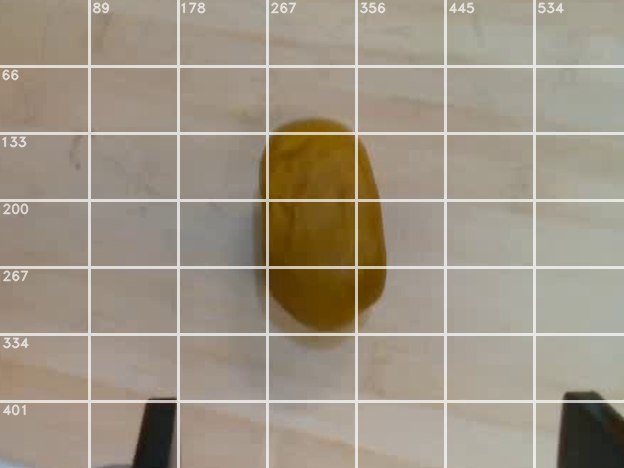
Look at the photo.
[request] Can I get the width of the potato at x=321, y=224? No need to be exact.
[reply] 0.05 m.
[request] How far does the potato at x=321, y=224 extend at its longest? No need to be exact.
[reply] 0.09 m.
